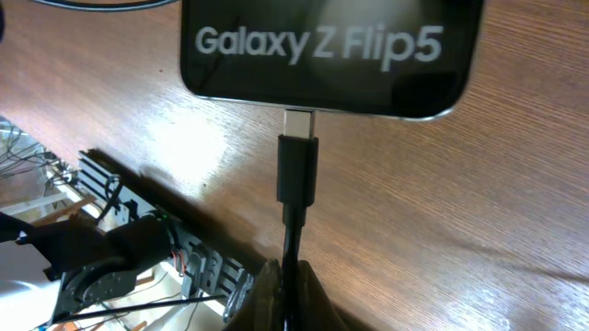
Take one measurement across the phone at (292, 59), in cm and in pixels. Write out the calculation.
Actual span ≈ 6.7 cm
Edges: (180, 59), (471, 59)
Span in pixels = 471 - 180 = 291 px
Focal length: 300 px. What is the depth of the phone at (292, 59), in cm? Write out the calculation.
Distance = focal length · actual span / span in pixels = 300 · 6.7 / 291 = 6.9 cm
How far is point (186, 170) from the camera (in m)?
0.387
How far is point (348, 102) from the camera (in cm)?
6.6
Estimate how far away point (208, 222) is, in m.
0.390
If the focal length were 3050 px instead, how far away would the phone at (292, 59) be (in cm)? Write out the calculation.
Distance = focal length · actual span / span in pixels = 3050 · 6.7 / 291 = 70.2 cm
